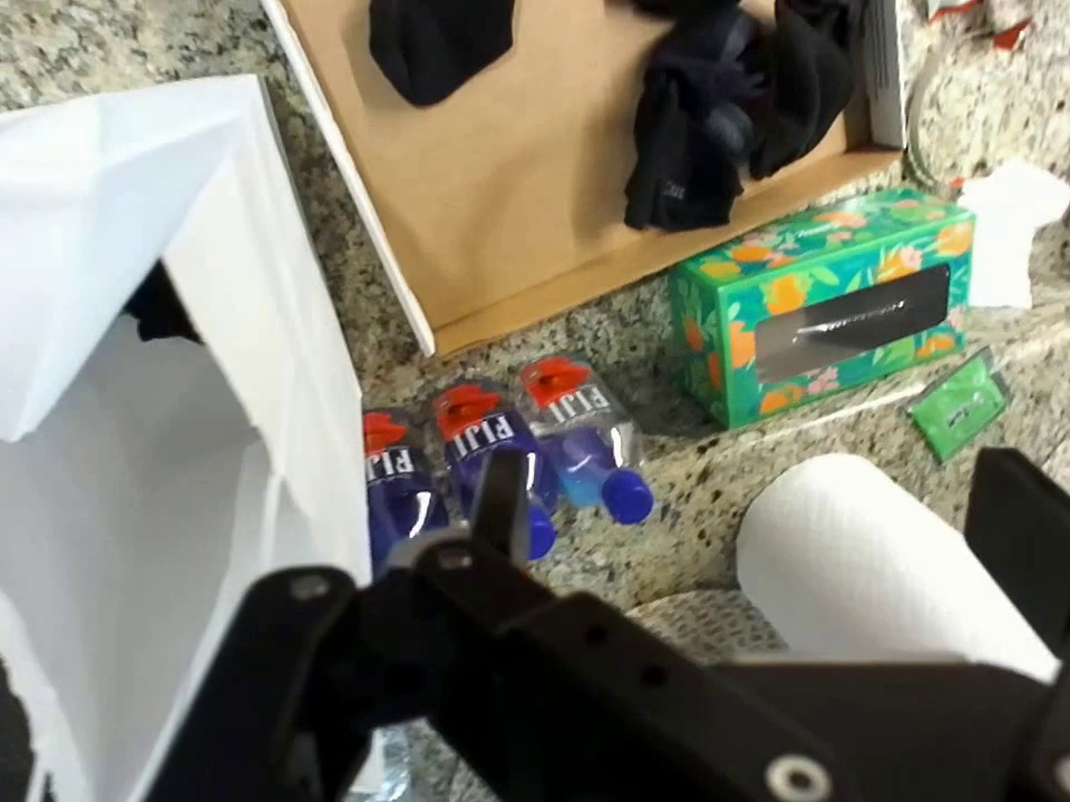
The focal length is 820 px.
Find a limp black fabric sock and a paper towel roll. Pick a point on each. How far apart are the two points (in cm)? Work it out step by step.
Limp black fabric sock: at (436, 37), depth ≈ 50.8 cm
Paper towel roll: at (872, 588), depth ≈ 53.0 cm
Gap across the image ≈ 44.6 cm
Depth gap = 53.0 - 50.8 = 2.2 cm
Distance = √(gap across the image² + depth gap²) = √(44.6² + 2.2²) = 44.7 cm
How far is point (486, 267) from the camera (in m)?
0.593
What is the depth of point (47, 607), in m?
0.309
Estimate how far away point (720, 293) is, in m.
0.574
